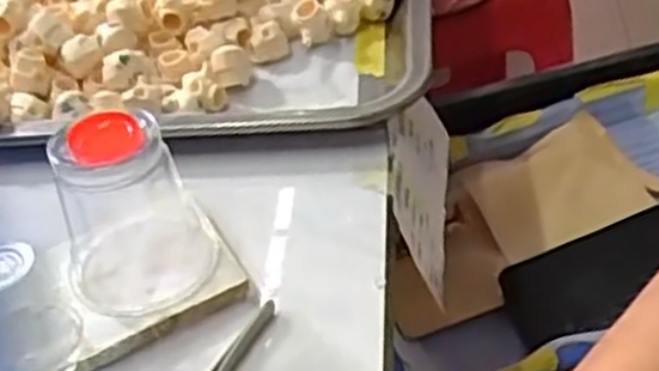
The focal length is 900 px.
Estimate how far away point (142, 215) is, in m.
0.316
